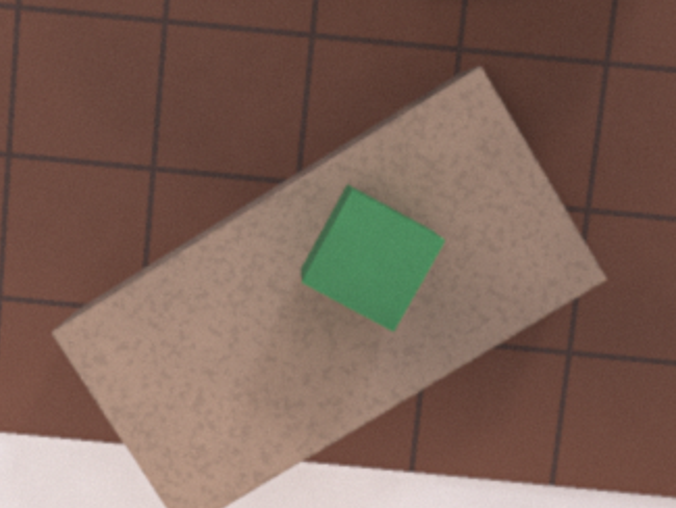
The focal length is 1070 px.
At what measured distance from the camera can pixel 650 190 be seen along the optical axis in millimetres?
361

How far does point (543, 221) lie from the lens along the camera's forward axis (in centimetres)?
32.0

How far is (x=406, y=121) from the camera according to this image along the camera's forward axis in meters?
0.31

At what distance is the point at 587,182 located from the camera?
36.0cm

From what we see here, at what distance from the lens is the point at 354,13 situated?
35.0 centimetres

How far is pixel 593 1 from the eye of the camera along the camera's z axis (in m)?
0.35

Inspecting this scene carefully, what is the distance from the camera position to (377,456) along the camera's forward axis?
0.37 m
